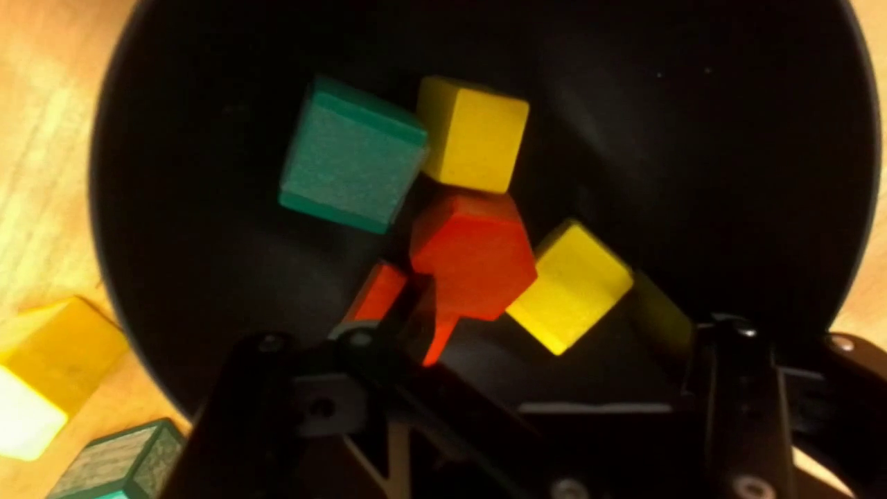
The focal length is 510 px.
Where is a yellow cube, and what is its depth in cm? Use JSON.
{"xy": [484, 138], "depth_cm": 14.3}
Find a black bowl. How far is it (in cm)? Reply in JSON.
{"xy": [707, 160], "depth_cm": 14.7}
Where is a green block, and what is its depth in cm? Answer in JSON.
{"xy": [350, 165], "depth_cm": 13.4}
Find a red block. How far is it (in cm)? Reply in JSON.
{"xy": [479, 260], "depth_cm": 15.0}
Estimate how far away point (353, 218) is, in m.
0.14
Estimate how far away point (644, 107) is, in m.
0.15
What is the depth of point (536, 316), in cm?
16.6
